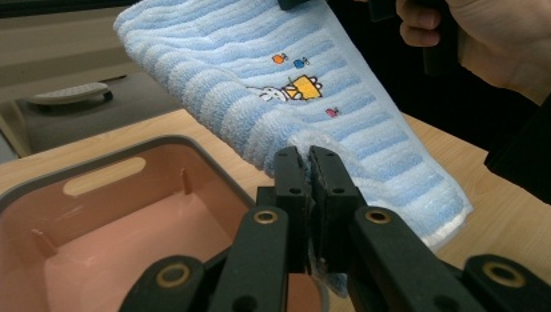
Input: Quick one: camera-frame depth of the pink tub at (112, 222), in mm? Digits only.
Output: 348
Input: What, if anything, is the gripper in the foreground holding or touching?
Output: It is gripping a light blue striped towel.
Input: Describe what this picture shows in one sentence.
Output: A black gripper holds a blue striped towel with embroidered figures beside a pink tub on a wooden surface, with a person's hand at the upper right.
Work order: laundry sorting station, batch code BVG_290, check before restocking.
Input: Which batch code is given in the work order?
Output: BVG_290
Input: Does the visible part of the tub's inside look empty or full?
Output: The visible part of it looks empty.
